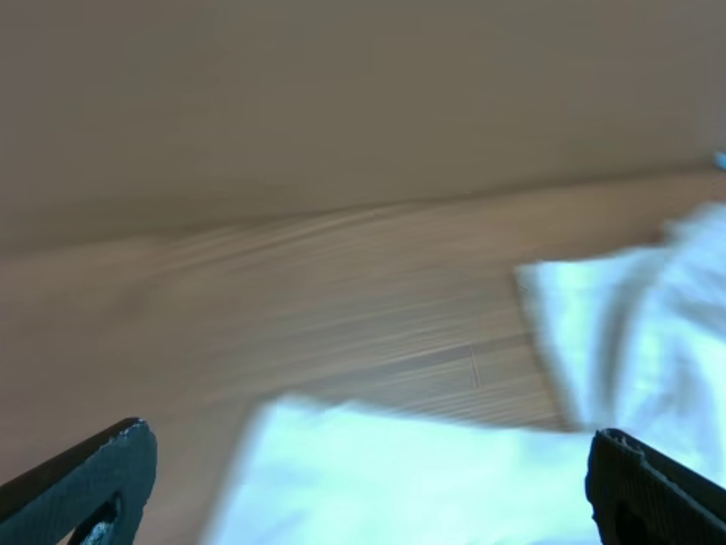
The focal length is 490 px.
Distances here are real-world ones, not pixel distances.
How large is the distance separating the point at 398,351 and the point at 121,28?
285 millimetres

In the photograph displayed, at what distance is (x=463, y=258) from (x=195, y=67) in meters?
0.271

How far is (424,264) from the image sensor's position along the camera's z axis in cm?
44.6

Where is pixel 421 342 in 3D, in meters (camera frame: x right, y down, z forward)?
(0.047, 0.057, 0.397)

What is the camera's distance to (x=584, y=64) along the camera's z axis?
0.413 metres

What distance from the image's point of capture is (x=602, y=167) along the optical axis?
0.540 metres

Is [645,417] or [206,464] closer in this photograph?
[206,464]

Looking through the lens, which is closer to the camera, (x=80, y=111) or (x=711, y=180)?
(x=80, y=111)

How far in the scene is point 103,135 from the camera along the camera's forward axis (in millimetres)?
344

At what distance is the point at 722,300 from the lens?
45.1 centimetres

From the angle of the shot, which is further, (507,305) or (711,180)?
(711,180)

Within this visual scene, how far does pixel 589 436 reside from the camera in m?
0.363

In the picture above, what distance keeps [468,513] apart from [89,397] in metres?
0.270

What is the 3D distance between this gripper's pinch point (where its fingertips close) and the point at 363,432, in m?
0.265

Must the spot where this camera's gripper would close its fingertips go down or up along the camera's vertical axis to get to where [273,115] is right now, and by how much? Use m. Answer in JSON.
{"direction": "up", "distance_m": 0.151}

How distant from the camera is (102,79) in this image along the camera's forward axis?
312 millimetres

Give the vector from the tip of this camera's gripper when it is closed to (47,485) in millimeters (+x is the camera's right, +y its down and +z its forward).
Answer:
(-44, -5, -28)

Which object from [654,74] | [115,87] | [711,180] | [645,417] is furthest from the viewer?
[711,180]

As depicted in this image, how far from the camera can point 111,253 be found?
1.367 feet

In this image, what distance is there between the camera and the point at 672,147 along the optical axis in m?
0.550

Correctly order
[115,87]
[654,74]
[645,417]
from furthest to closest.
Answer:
[654,74] > [645,417] > [115,87]

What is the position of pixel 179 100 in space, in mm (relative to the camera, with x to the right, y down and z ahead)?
(-125, -117, 337)

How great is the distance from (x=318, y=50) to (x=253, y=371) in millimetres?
233

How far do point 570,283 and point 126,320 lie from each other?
38.3 centimetres

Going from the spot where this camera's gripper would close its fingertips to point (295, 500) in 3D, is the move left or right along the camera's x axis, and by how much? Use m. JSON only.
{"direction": "left", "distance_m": 0.045}

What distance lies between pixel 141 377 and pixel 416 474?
0.207m

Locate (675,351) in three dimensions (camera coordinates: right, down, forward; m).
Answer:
(0.273, 0.069, 0.418)
